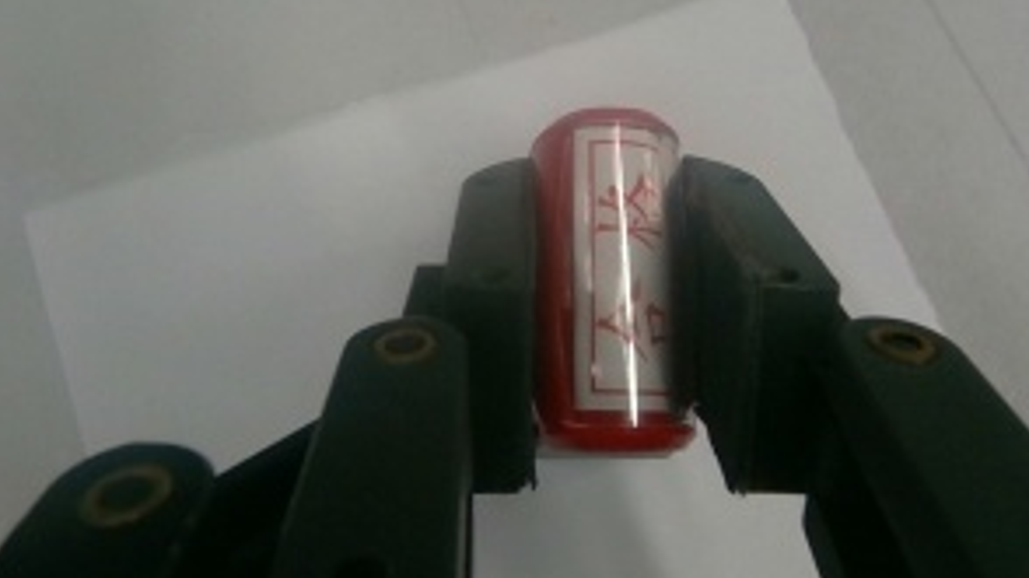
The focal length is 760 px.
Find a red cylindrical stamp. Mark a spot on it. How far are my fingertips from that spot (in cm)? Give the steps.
Where the fingertips would meet: pixel (598, 225), depth ≈ 11.2 cm
Red cylindrical stamp: pixel (607, 148), depth ≈ 9.5 cm
Forward = object depth - fingertip depth = 9.5 - 11.2 = -1.7 cm
Right of the fingertips ≈ 0.0 cm
Down from the fingertips ≈ -1.1 cm
Straight-line distance = √(forward² + right² + down²) = √((-1.7)² + 0.0² + (-1.1)²) = 2.0 cm
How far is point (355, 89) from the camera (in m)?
0.14
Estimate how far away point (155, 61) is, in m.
0.14
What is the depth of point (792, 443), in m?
0.07
